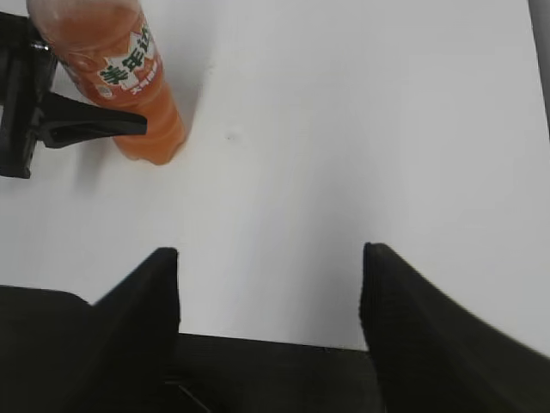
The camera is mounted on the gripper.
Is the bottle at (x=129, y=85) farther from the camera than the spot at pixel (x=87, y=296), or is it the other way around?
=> The spot at pixel (x=87, y=296)
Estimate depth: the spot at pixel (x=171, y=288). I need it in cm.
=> Approximately 10.8 cm
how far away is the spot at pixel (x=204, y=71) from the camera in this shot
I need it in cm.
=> Approximately 44.5 cm
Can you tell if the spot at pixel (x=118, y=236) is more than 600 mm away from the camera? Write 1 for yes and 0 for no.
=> 0
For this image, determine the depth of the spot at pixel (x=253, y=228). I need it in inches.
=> Approximately 15.3 in
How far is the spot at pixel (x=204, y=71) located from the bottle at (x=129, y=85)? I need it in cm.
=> Approximately 15.7 cm
